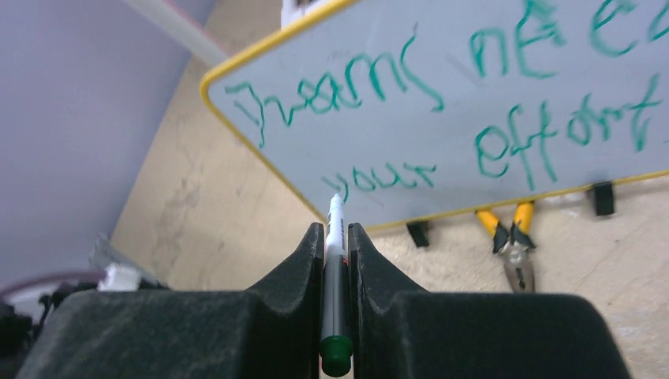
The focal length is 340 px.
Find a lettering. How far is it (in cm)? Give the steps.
Location: (412, 177)
Edge pixels: (330, 188), (436, 169)
Size in the image = sqrt((436 - 330)^2 + (188 - 169)^2) = 108 px
Physical size: about 9.5 cm
Depth = focal length * physical size / size in the image = 340 * 9.5 / 108 = 29.9 cm
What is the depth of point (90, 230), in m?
0.69
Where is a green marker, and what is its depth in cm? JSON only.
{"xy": [335, 335], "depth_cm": 8.3}
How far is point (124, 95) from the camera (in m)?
0.70
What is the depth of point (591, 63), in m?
0.19
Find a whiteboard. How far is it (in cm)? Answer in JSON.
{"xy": [435, 108], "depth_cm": 23.1}
